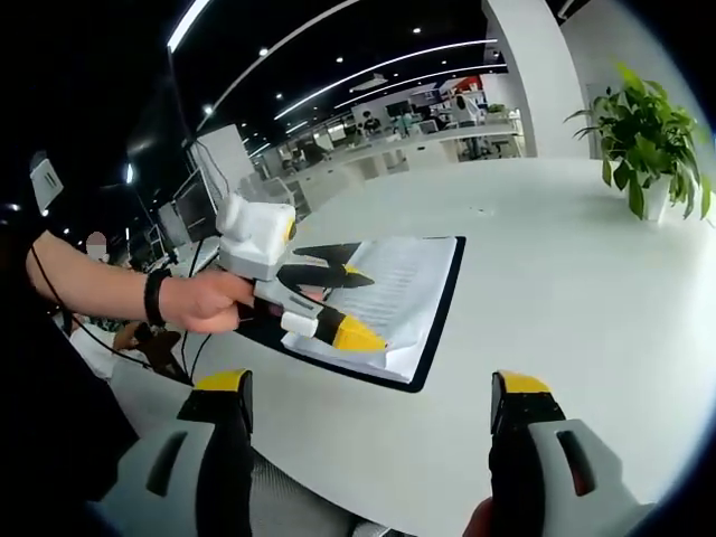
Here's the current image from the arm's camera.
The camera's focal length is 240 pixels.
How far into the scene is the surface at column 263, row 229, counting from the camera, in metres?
0.197 m
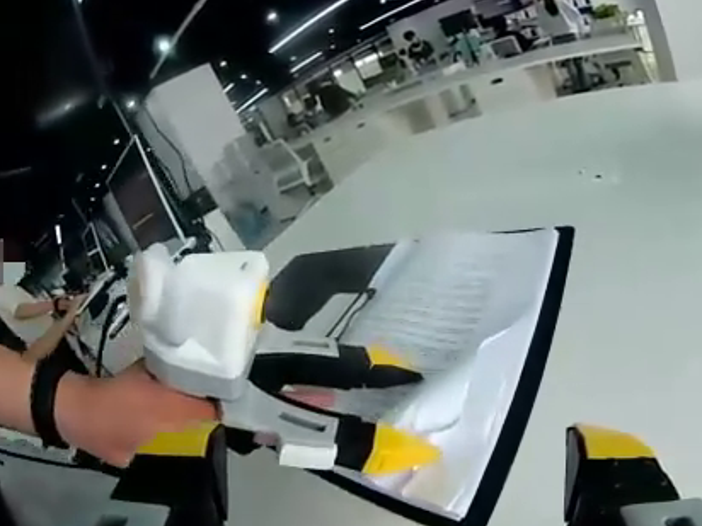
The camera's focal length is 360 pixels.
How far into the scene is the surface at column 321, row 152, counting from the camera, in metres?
3.085 m
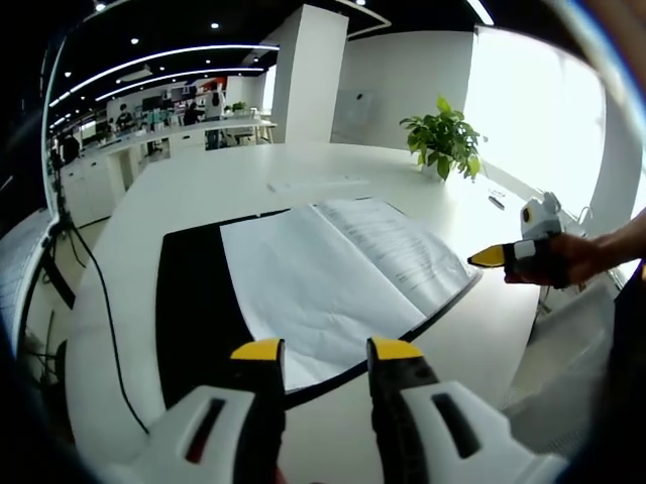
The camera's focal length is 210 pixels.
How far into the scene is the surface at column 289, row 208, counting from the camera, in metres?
0.424 m
